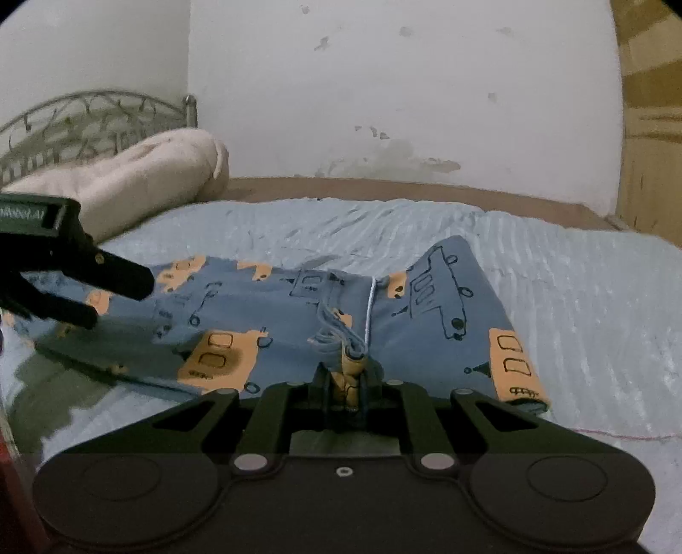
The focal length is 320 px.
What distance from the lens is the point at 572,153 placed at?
3.219 feet

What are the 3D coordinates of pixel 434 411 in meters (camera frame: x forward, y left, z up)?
(0.078, -0.024, -0.032)

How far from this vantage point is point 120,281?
0.482 feet

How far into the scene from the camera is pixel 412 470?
0.172ft

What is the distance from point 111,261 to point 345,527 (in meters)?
0.172

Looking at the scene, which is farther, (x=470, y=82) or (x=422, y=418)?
(x=470, y=82)

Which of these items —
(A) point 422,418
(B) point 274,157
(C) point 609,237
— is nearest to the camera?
(A) point 422,418

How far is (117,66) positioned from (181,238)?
154.0cm

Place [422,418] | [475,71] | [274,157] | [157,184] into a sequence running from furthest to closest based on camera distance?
[274,157]
[475,71]
[157,184]
[422,418]

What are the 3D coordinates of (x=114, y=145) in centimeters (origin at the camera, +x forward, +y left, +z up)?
(119.4, 119.2, 75.1)

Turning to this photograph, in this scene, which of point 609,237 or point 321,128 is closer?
point 609,237

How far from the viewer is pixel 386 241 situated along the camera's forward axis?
0.380 m

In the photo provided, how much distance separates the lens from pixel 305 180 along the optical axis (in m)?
1.377

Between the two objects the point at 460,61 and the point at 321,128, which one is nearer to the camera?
the point at 460,61

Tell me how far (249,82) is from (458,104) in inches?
43.77

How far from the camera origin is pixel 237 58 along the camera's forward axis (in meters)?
1.370

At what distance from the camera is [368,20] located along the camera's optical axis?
1064 mm

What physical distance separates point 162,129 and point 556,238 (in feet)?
6.289

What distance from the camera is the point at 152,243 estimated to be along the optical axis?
1.458 feet

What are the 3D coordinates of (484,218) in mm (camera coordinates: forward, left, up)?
(440, -212, 110)

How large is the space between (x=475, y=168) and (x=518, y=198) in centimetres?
25.7

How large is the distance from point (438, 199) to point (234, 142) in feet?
4.193

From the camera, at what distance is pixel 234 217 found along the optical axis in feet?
1.810
